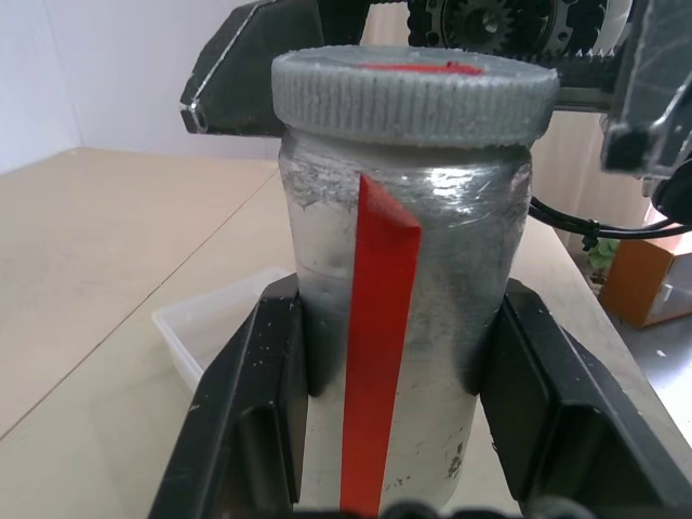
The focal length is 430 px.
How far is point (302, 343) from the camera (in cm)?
8.0
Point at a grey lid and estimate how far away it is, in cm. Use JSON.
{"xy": [487, 102], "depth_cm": 5.6}
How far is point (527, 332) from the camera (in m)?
0.069
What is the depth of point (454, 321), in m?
0.070
